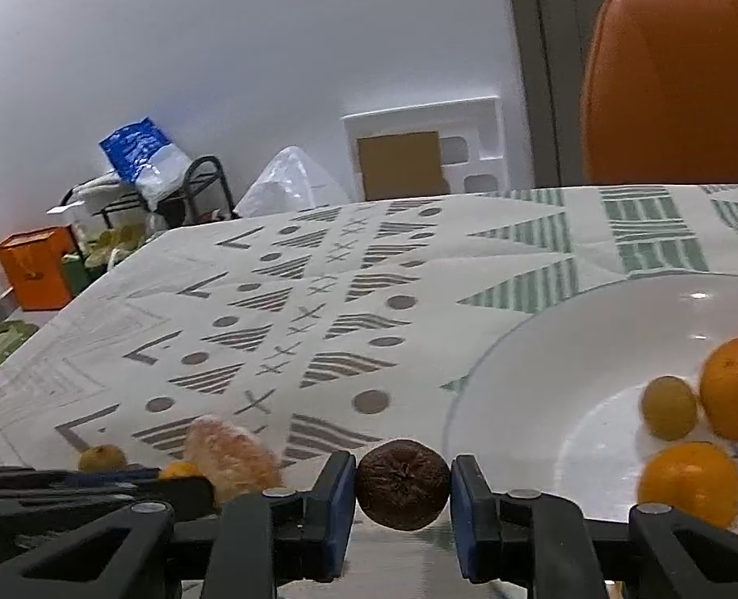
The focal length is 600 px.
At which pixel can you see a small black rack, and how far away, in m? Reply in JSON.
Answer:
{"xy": [189, 190], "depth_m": 1.809}

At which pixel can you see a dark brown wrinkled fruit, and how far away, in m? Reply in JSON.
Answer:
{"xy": [402, 494], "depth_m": 0.124}

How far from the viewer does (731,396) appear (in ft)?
0.67

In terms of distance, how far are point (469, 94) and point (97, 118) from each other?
134.9 centimetres

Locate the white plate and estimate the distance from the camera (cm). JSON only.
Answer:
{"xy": [551, 354], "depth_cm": 25.9}

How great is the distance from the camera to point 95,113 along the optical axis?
2.00m

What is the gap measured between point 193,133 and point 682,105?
1.68 m

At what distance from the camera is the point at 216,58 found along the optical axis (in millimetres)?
1777

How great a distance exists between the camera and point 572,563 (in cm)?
7.2

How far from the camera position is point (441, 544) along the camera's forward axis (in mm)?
218

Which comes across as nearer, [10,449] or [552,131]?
[10,449]

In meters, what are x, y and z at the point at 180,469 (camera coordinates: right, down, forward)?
(-0.091, 0.081, 0.272)

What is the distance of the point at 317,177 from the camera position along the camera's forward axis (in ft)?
5.64

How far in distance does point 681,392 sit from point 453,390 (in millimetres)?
110

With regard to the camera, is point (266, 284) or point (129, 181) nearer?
point (266, 284)

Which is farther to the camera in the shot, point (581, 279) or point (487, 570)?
point (581, 279)

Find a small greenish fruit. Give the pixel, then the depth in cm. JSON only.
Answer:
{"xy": [670, 406], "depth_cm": 21.9}

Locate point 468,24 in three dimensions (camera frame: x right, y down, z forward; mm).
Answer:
(263, -756, 1517)

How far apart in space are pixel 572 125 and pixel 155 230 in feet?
4.50

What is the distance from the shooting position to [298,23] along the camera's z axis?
5.411ft

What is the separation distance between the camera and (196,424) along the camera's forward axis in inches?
11.57
